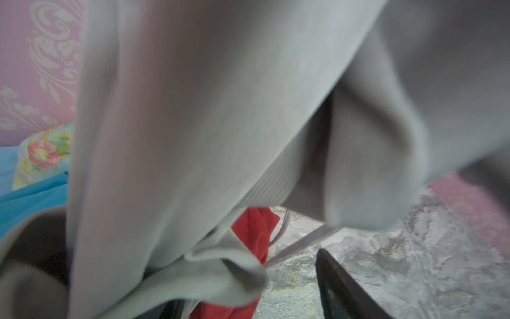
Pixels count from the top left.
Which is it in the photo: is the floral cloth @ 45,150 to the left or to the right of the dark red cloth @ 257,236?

left

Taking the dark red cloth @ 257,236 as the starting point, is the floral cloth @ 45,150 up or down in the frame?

up

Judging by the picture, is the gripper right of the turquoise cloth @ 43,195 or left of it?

right

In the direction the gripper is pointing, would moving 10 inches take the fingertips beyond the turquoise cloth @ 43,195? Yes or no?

yes

